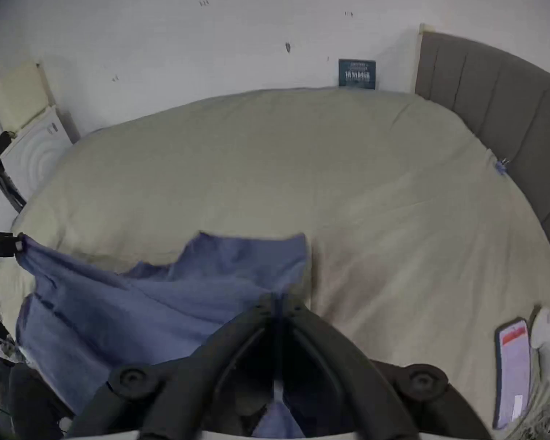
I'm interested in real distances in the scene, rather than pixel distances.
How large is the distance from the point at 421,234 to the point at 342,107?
18.86 inches

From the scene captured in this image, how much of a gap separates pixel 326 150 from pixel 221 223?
0.826 feet

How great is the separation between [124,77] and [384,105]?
1287mm

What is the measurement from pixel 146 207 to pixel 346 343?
414 millimetres

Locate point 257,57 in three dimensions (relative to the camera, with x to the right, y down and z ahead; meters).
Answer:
(-0.085, -0.714, 0.725)

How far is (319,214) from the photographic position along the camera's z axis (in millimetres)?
298

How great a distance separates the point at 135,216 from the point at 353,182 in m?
0.410

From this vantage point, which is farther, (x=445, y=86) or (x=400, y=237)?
(x=445, y=86)

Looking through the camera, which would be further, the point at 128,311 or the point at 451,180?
the point at 451,180

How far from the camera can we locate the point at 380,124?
447 mm

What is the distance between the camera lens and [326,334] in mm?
70

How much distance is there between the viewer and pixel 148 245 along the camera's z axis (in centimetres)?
30.2

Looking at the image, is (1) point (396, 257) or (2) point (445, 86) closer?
(1) point (396, 257)

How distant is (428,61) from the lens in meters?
0.496

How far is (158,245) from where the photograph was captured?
301mm

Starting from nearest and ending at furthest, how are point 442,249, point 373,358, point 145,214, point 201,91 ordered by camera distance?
point 373,358
point 442,249
point 145,214
point 201,91

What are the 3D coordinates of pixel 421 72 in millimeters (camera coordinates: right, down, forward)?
(612, -608, 560)

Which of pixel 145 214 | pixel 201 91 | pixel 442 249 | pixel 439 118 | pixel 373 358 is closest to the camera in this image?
pixel 373 358

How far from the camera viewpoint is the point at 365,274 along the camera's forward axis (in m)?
0.232

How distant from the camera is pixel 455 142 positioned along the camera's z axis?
34.1 cm

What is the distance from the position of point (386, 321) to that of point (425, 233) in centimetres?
14.0

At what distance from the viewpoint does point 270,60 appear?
0.731m

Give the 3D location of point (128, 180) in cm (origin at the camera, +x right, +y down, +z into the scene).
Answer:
(-37.4, -9.4, 43.6)
